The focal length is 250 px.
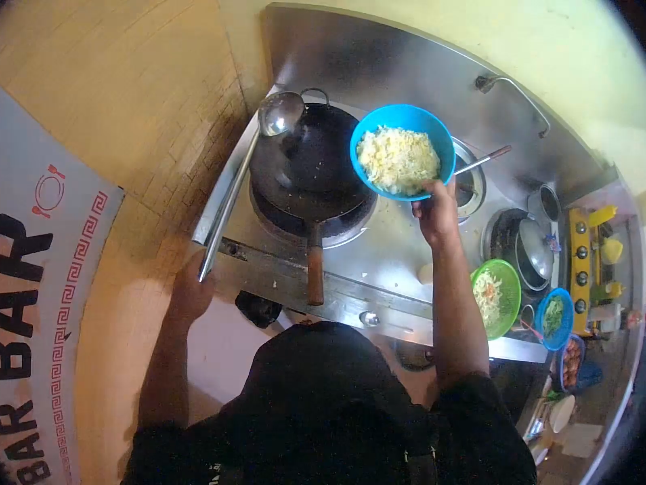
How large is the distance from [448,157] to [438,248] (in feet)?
0.50

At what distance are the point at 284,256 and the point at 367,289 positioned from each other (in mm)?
253

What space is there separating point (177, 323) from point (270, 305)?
74.6cm

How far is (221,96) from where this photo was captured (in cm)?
82.4

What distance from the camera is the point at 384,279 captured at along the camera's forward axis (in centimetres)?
69.1

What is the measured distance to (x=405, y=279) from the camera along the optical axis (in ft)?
2.28

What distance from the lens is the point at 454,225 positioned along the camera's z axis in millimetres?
347

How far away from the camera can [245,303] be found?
109.2cm

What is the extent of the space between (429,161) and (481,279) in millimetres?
488

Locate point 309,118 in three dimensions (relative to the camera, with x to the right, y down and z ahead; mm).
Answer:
(-35, -365, 671)

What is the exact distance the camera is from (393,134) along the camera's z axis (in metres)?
0.41

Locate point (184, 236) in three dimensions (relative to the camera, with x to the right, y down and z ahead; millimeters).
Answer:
(-597, -25, 959)

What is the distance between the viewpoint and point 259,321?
1.11 metres

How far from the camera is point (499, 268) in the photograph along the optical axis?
0.62 metres

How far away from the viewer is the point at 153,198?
700 millimetres

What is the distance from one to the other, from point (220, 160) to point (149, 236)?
505 millimetres

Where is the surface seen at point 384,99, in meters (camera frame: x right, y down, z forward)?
(0.241, -0.533, 0.802)

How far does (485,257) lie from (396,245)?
1.080 feet
